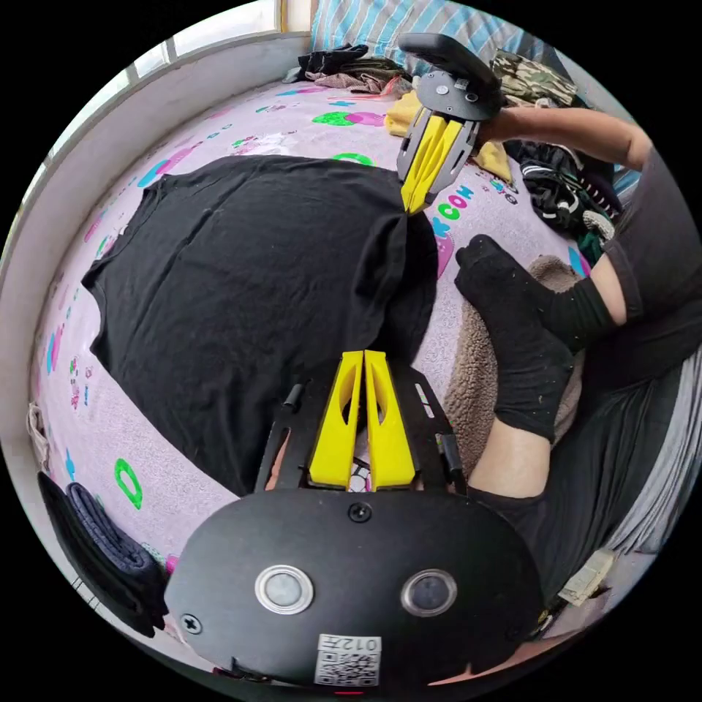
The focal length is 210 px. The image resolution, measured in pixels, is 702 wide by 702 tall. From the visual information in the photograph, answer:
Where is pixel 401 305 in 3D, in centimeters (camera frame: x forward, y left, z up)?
(26.6, -6.5, 6.8)

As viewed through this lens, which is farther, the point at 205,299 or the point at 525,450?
the point at 205,299

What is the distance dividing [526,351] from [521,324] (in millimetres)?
32

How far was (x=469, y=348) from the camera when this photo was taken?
0.790 ft

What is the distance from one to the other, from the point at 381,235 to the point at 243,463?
1.190 ft

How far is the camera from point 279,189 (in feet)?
0.939

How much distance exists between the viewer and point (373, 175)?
1.004 ft

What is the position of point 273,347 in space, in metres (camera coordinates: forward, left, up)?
(0.244, 0.097, 0.011)

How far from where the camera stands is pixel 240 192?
0.927 feet

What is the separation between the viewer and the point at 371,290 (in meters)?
0.264

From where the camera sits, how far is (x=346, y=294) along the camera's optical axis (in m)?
0.260

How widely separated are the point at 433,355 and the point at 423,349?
16 millimetres

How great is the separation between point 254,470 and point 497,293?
353mm

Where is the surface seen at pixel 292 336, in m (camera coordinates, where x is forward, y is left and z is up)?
(0.247, 0.074, 0.024)

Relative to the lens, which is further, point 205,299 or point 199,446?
point 205,299

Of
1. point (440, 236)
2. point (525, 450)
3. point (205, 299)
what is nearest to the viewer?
point (525, 450)

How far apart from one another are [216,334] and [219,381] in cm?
6.3

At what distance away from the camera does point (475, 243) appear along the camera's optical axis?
19.4 cm

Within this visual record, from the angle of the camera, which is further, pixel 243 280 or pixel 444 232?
pixel 444 232

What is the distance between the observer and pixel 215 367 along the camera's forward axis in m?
0.236

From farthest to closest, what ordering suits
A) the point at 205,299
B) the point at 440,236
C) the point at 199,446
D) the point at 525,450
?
the point at 440,236 → the point at 205,299 → the point at 199,446 → the point at 525,450

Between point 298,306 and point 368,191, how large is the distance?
9.77 inches

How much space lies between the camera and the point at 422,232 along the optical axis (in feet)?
0.948
